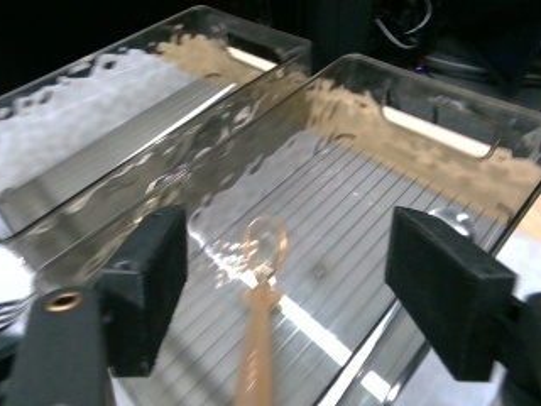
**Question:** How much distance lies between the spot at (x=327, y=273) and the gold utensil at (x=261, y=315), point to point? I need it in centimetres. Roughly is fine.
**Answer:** 5 cm.

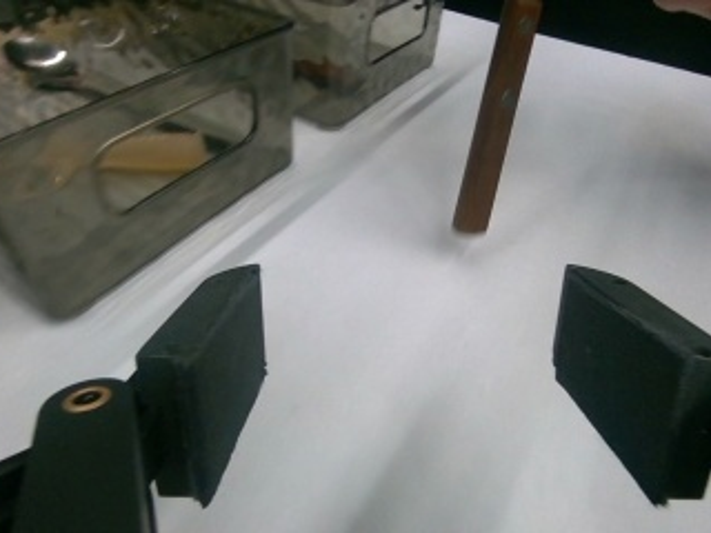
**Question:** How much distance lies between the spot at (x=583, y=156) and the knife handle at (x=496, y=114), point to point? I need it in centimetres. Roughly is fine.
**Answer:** 14 cm.

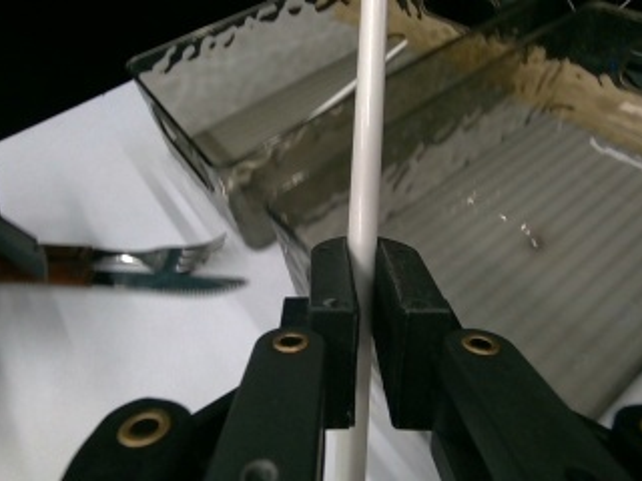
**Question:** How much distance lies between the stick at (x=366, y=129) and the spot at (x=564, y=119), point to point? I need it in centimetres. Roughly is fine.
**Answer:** 30 cm.

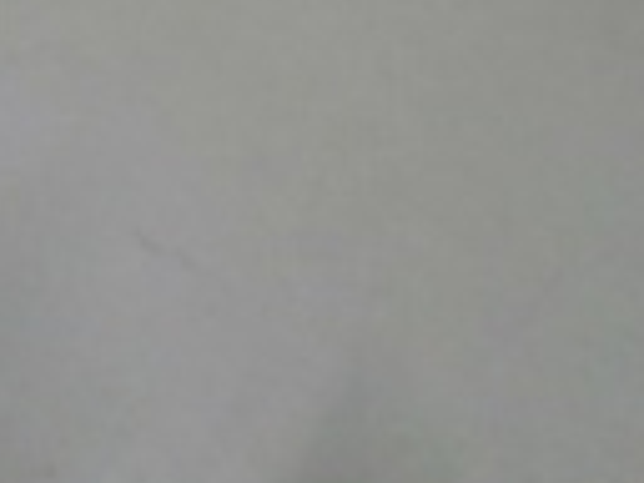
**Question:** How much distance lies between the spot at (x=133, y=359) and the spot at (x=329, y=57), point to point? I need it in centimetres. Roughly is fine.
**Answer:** 8 cm.

